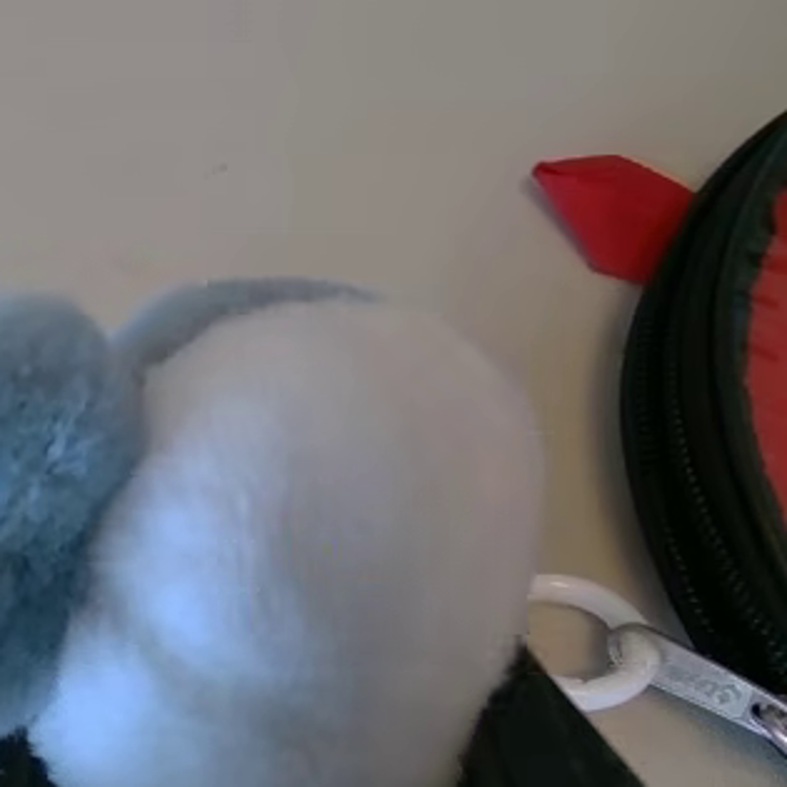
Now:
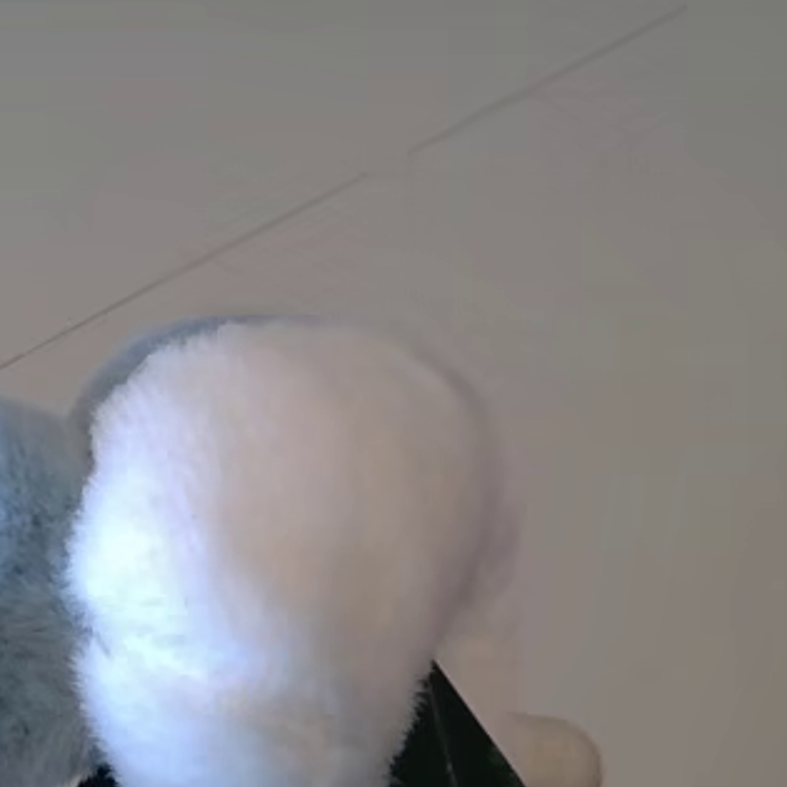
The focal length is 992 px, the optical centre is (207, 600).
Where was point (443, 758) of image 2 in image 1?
on the gripper
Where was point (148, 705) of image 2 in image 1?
moved
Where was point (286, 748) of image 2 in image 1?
moved
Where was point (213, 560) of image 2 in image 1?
moved
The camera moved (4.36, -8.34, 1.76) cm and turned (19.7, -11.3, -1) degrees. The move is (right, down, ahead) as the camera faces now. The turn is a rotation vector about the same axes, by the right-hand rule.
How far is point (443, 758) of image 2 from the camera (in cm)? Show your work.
In image 1: it moves with the camera, so can't triangulate
Depth: about 9.7 cm
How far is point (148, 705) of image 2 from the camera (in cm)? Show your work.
In image 1: it moved, so can't triangulate
Depth: about 8.7 cm
